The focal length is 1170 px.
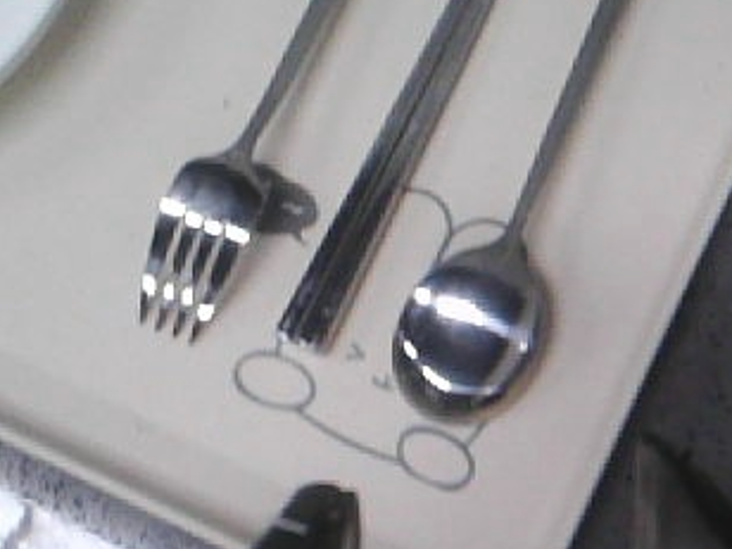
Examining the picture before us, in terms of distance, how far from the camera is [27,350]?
314 millimetres

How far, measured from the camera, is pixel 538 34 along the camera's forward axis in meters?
0.32

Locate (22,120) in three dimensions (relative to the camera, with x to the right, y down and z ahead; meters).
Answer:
(-0.092, -0.042, 0.327)

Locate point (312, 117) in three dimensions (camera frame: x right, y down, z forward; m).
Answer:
(-0.014, -0.043, 0.321)

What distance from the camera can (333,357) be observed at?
30.7 centimetres

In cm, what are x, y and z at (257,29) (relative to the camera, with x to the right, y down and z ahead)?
(-3.0, -6.8, 32.8)

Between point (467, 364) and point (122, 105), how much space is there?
0.12 metres

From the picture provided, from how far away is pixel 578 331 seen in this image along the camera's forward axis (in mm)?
302

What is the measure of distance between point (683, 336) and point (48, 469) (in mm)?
166

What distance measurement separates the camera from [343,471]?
30.0cm

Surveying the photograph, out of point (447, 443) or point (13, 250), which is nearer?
point (447, 443)

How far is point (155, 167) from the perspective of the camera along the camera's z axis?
1.055 ft

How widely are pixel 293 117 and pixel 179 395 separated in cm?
8.0

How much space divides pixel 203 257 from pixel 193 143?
1.36 inches

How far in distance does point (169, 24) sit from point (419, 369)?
0.390ft

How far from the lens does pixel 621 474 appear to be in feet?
0.97

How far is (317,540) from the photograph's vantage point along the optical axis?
99 mm

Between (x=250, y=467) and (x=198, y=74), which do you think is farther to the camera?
(x=198, y=74)

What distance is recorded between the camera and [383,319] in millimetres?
308

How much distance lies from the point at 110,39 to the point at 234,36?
3.4cm

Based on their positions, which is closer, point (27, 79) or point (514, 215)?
point (514, 215)
